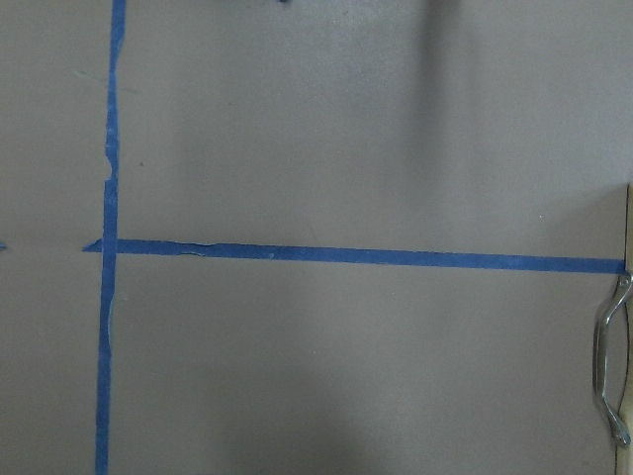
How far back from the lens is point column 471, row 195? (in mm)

It's 313 millimeters away.

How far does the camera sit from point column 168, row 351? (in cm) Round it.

Looks like 32 centimeters.

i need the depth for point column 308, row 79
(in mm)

The depth is 313 millimeters.

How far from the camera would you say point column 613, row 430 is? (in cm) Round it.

Maybe 31 centimeters.

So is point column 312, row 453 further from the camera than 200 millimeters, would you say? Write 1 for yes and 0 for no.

1

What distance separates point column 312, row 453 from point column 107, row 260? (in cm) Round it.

About 20 centimeters, straight-line.

